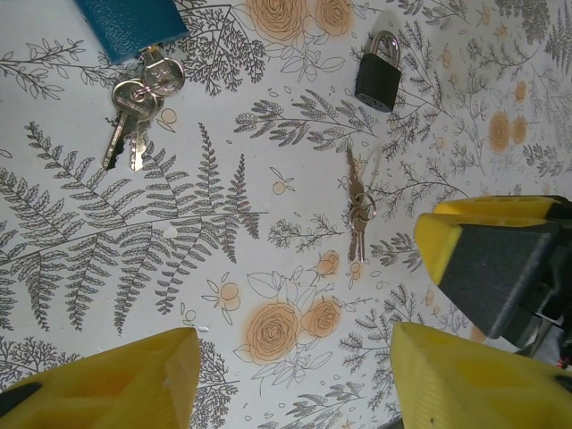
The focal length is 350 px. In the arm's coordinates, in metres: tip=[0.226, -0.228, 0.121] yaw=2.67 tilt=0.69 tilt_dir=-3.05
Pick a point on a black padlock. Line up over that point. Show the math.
Black padlock: pixel (378, 76)
Going straight down, the gripper lands at: (177, 264)
Gap right in the picture ≈ 0.132 m
Gap up in the picture ≈ 0.110 m
Picture right, in the arm's axes = (cos(yaw), sin(yaw)) = (cos(2.67), sin(2.67)) = (-0.891, 0.454)
Picture up, in the arm's axes = (-sin(yaw), cos(yaw)) = (-0.454, -0.891)
Move = gap right · picture right + gap up · picture up = 0.132 · (-0.891, 0.454) + 0.110 · (-0.454, -0.891) = (-0.168, -0.038) m
Target = tip + move = (0.226, -0.228) + (-0.168, -0.038) = (0.058, -0.266) m
Length of the move = √((-0.168)² + (-0.038)²) = 0.172 m
Lined up before moving (within 0.02 m)? 0.172 ≥ 0.02, so no
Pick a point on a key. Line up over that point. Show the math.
Key: pixel (164, 73)
Going straight down, the gripper lands at: (177, 264)
Gap right in the picture ≈ -0.003 m
Gap up in the picture ≈ 0.095 m
Picture right, in the arm's axes = (cos(yaw), sin(yaw)) = (cos(2.67), sin(2.67)) = (-0.891, 0.454)
Picture up, in the arm's axes = (-sin(yaw), cos(yaw)) = (-0.454, -0.891)
Move = gap right · picture right + gap up · picture up = -0.003 · (-0.891, 0.454) + 0.095 · (-0.454, -0.891) = (-0.040, -0.086) m
Target = tip + move = (0.226, -0.228) + (-0.040, -0.086) = (0.186, -0.314) m
Length of the move = √((-0.040)² + (-0.086)²) = 0.095 m
Lined up before moving (within 0.02 m)? 0.095 ≥ 0.02, so no
